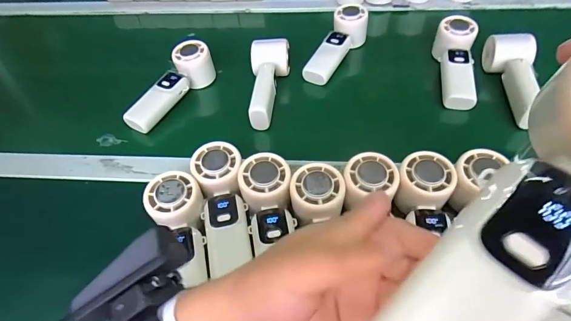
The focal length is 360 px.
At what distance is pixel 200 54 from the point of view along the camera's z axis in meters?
0.54

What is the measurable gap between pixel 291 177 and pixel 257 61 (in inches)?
9.67

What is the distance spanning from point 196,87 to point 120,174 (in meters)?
0.18

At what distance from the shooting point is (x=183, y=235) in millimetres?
352

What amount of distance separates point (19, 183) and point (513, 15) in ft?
2.95

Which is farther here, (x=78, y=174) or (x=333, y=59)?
(x=333, y=59)

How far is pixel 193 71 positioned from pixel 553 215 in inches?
19.81

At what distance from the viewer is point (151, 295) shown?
0.687 feet

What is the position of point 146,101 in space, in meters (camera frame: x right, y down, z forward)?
(-0.199, -0.084, 0.510)

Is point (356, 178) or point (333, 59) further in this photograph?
point (333, 59)

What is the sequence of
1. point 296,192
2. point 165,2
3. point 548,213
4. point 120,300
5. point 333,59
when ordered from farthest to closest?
point 165,2 → point 333,59 → point 296,192 → point 120,300 → point 548,213

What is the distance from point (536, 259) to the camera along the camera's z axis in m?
0.12

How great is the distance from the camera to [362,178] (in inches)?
14.24

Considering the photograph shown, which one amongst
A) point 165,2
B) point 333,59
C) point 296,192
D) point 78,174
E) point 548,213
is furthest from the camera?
point 165,2

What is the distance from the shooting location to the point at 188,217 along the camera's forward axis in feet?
1.20

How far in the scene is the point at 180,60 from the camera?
1.757 feet

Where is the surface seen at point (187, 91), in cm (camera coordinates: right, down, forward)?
(-14.8, -10.5, 53.9)

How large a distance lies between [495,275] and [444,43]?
1.686ft

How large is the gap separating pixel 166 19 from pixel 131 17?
8.1 centimetres

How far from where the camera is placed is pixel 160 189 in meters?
0.36

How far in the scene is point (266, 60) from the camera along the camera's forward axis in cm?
54.2

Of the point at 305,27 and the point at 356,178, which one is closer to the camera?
the point at 356,178

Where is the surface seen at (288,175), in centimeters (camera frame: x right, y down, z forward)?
(0.3, 1.6, 37.5)
